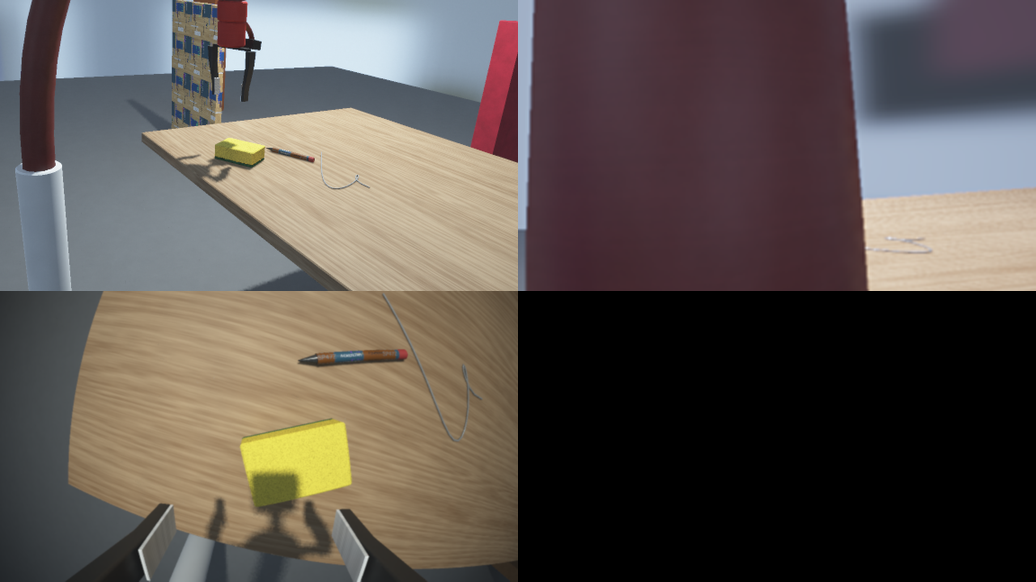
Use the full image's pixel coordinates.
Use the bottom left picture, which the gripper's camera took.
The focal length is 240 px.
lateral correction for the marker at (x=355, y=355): right
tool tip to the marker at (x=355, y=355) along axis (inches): 5.5
